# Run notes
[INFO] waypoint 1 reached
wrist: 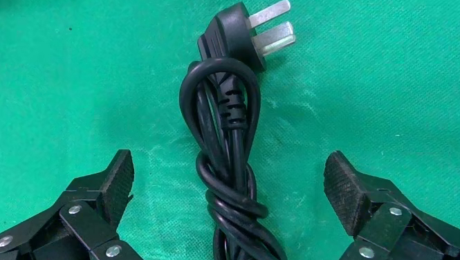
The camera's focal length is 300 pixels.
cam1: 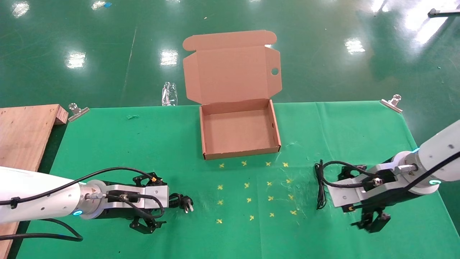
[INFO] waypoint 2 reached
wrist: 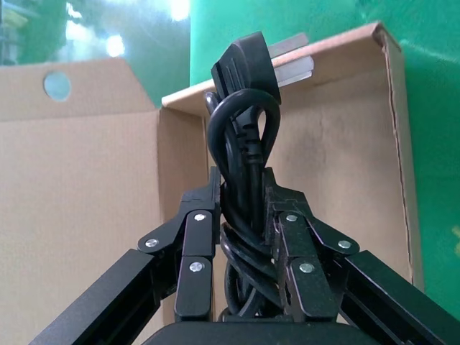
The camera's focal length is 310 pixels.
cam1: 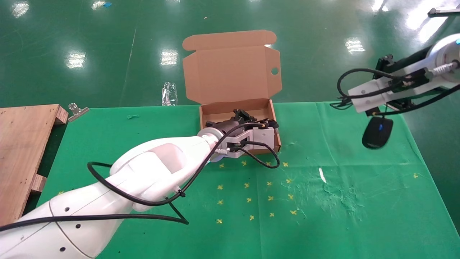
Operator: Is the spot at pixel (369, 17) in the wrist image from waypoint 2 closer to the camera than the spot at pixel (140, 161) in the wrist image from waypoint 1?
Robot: no
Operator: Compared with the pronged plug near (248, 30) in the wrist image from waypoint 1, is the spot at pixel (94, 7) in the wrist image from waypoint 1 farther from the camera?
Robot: yes
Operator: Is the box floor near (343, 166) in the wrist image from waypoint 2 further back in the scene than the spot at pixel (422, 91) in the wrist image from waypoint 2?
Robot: yes
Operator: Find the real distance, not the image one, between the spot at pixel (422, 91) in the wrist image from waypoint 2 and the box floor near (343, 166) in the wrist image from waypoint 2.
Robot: 0.067 m
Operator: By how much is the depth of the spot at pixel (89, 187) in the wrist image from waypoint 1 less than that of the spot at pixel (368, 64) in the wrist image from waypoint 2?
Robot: 0.084 m
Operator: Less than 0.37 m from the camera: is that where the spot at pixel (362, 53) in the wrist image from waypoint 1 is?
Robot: yes
